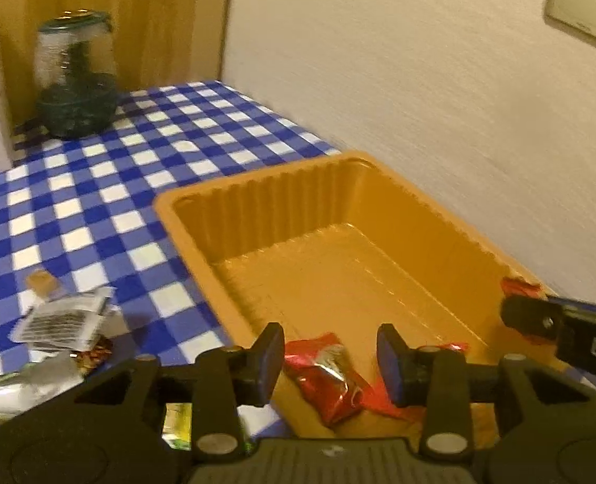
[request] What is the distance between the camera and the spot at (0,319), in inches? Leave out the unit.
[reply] 9.8
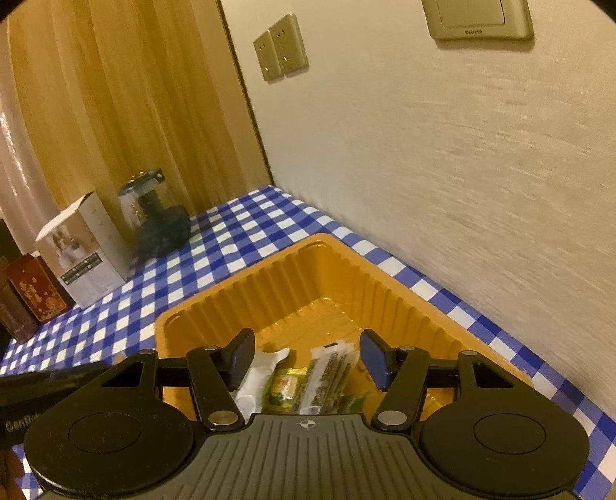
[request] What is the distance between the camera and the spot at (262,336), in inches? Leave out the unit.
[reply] 12.4
